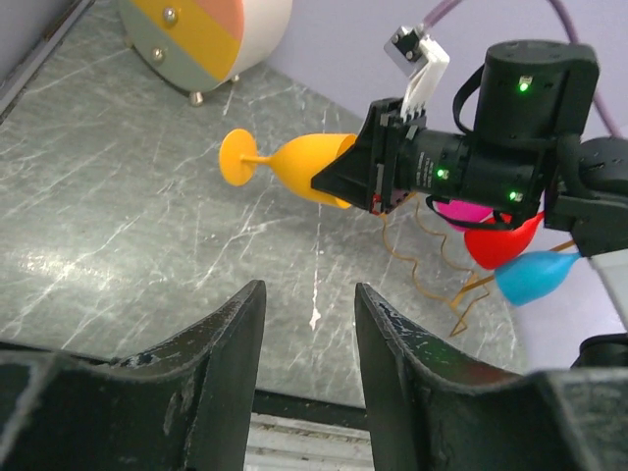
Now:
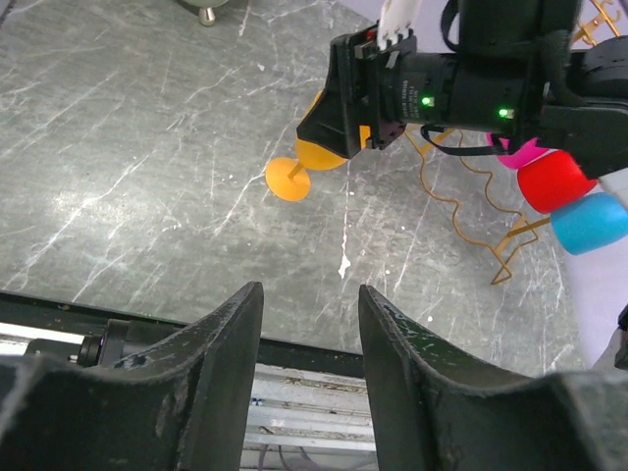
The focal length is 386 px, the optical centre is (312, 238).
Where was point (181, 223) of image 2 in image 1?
[166, 277]
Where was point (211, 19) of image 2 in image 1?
[199, 100]
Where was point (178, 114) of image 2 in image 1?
[167, 180]
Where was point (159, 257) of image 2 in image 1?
[145, 308]
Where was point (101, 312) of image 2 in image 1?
[89, 358]
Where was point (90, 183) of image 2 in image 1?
[85, 239]
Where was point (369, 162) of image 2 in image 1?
[336, 224]
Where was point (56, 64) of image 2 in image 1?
[62, 136]
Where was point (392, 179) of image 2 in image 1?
[358, 239]
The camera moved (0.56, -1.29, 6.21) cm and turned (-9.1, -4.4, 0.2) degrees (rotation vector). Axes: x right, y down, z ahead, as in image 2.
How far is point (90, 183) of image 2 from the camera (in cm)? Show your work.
Same point in image 1: (85, 239)
Lens distortion: small
Corrected for the turn = (85, 239) rotated by (9.1, 4.4, -0.2) degrees = (121, 179)
Shift in x = 121 - 90 = 31 px
Pixels from centre = 121 - 312 = -191 px
Depth = (focal length × move right - pixels from centre × move ahead) / shift = (386 × 0.56 - (-191) × 6.21) / 31 = (216.16 - (-1186.11)) / 31 = 1402.27 / 31 = 45.2 cm
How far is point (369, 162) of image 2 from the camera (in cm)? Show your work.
Same point in image 1: (336, 224)
Lens distortion: small
Corrected for the turn = (336, 224) rotated by (9.1, 4.4, -0.2) degrees = (367, 161)
Shift in x = 367 - 369 = -2 px, too small to triangulate
Depth by eye ≈ 68.4 cm
